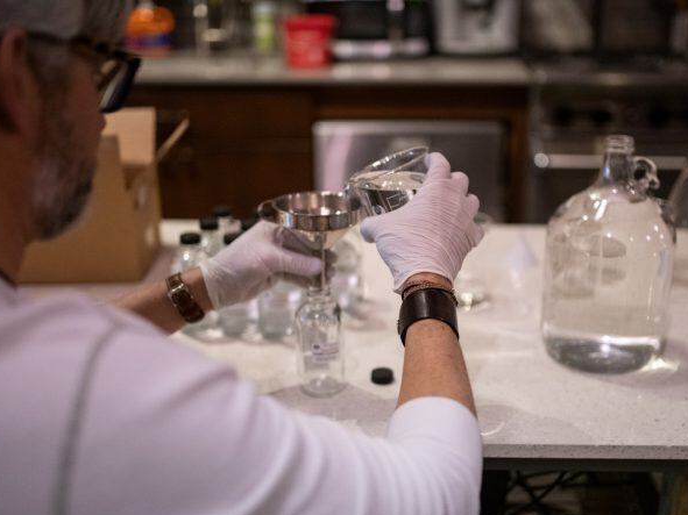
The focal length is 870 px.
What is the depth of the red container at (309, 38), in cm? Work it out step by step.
Opposite edges: (309, 14), (309, 69)
Actual span ≈ 22.1 cm
Span in the image = 69 - 14 = 55 px
Depth = focal length * actual span / span in the image = 870 * 22.1 / 55 = 349.6 cm
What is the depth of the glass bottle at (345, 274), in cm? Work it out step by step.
Opposite edges: (346, 235), (346, 313)
Actual span ≈ 13.7 cm
Span in the image = 313 - 235 = 78 px
Depth = focal length * actual span / span in the image = 870 * 13.7 / 78 = 152.8 cm
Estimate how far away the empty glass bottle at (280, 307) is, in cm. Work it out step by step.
Opposite edges: (280, 281), (280, 340)
Actual span ≈ 10.0 cm
Span in the image = 340 - 281 = 59 px
Depth = focal length * actual span / span in the image = 870 * 10.0 / 59 = 147.5 cm
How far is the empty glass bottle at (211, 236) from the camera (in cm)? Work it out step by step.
Opposite edges: (206, 216), (214, 255)
Actual span ≈ 7.0 cm
Span in the image = sqrt((214 - 206)^2 + (255 - 216)^2) = 40 px
Depth = focal length * actual span / span in the image = 870 * 7.0 / 40 = 152.2 cm
